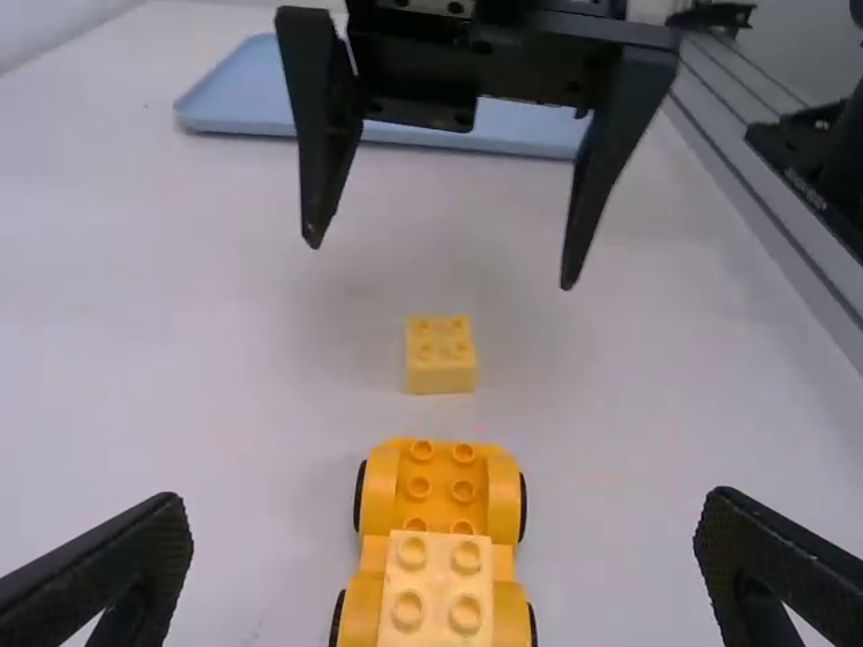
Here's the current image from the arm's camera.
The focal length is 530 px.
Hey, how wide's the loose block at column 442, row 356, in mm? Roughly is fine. Maybe 34 mm.
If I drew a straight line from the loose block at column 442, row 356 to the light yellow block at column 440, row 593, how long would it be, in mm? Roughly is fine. approx 117 mm
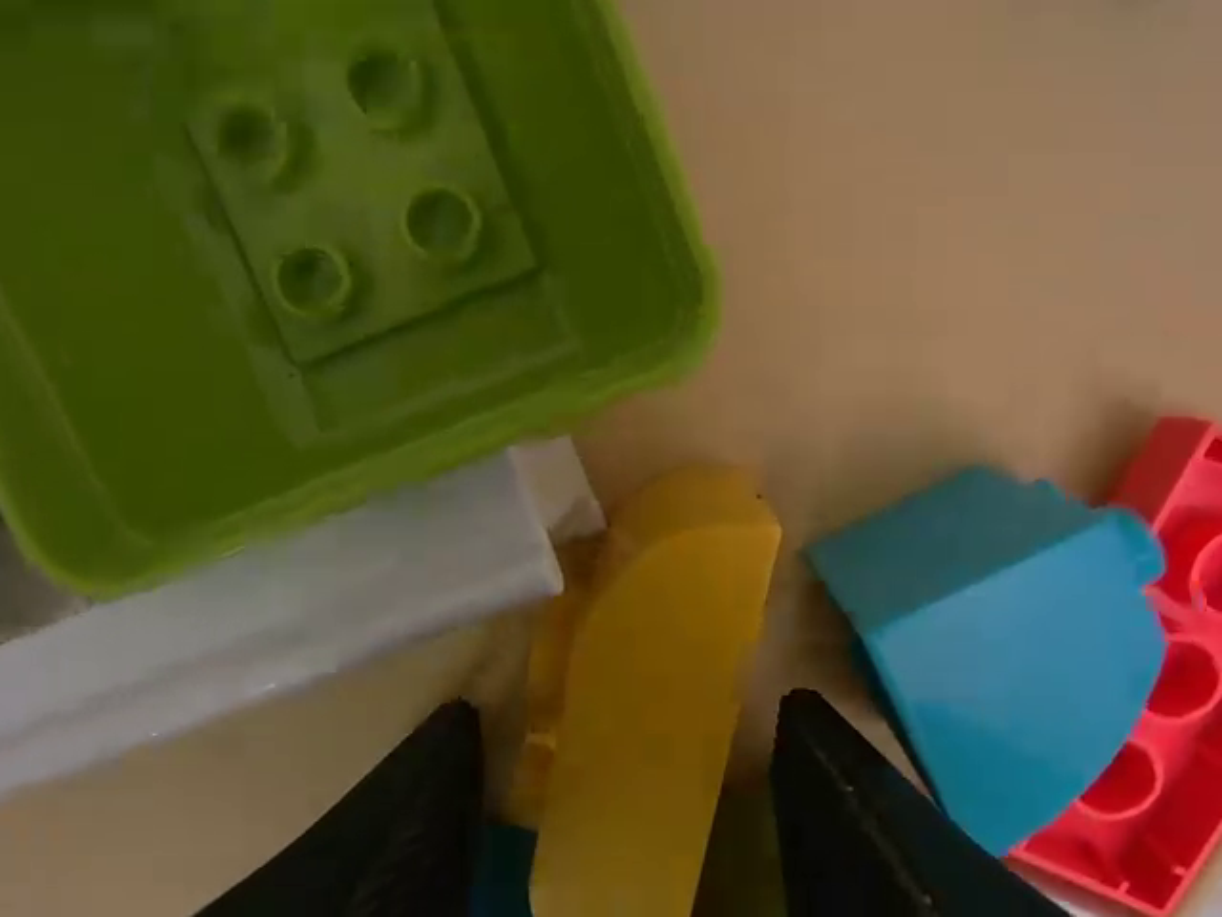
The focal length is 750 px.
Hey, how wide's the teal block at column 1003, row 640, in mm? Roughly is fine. Maybe 33 mm.
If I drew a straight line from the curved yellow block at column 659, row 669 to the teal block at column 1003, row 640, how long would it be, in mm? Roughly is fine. approx 37 mm
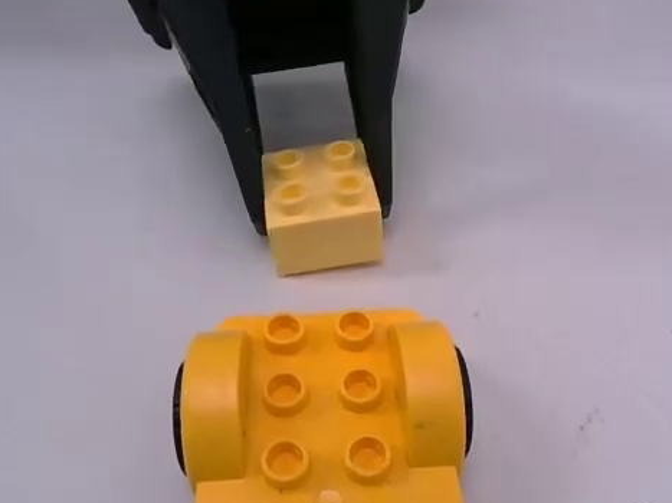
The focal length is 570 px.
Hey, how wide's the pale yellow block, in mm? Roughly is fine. Maybe 32 mm.
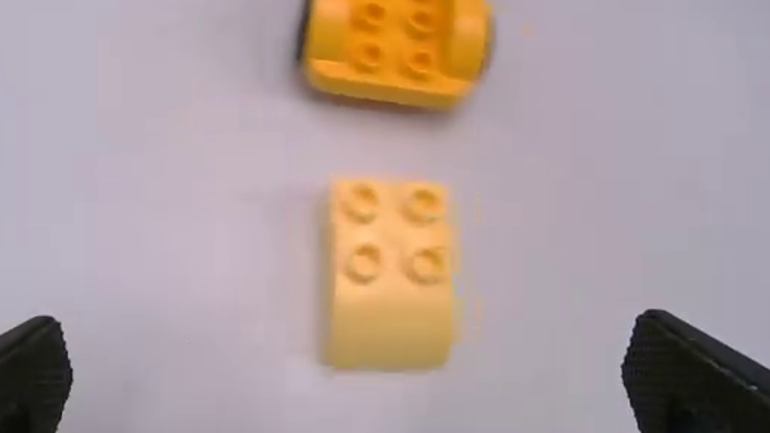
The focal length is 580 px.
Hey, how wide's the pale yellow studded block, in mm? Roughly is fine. Maybe 32 mm.
